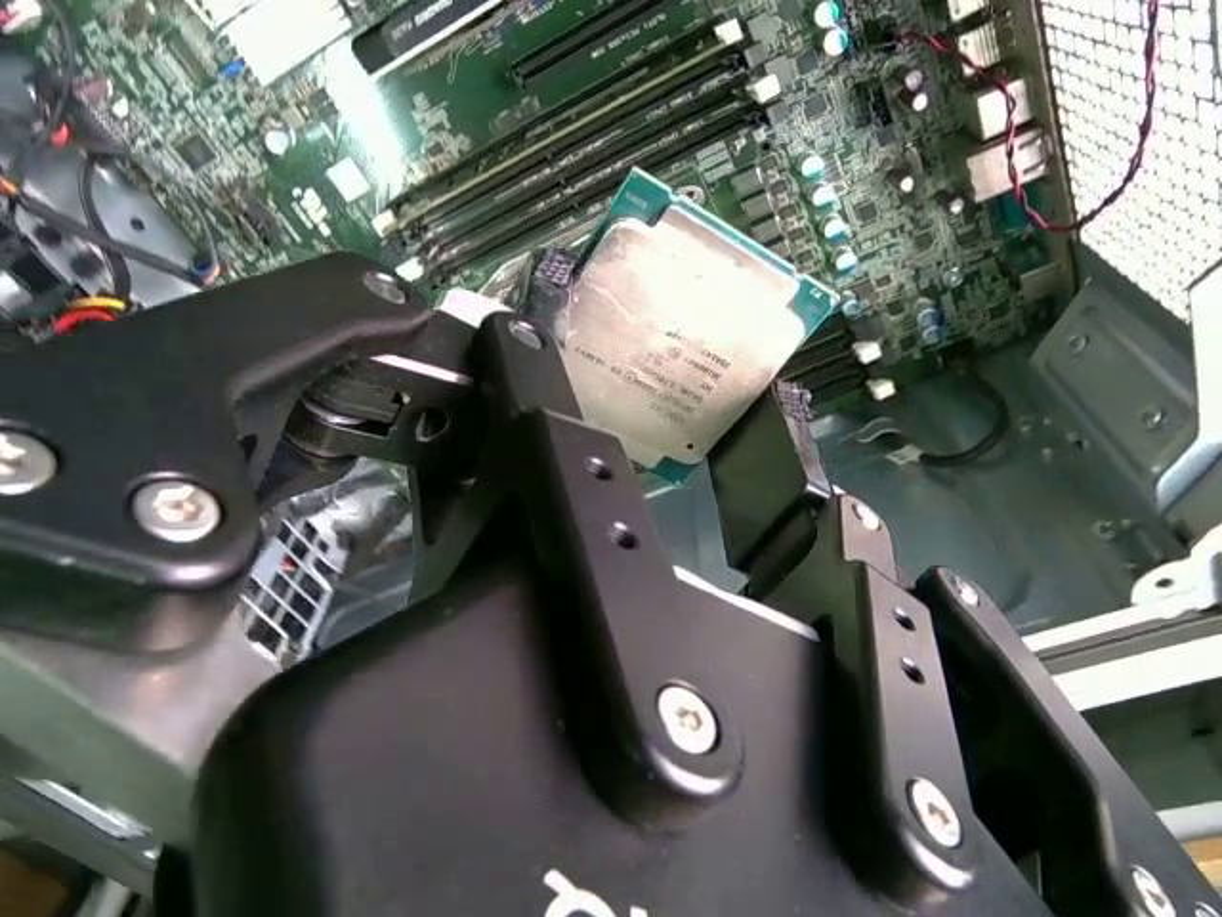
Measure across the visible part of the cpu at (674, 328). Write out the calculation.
True size ~ 4.5 cm
Edges: (583, 256), (759, 396)
Apparent size = sqrt((759 - 583)**2 + (396 - 256)**2) = 225 px
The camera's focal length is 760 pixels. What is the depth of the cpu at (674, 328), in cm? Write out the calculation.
Distance = focal length * true size / apparent size = 760 * 4.5 / 225 = 15.2 cm
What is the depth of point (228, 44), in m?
0.263
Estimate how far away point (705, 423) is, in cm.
15.5
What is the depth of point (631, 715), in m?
0.062
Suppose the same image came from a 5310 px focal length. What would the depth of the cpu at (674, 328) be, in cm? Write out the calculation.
Distance = focal length * true size / apparent size = 5310 * 4.5 / 225 = 106.2 cm
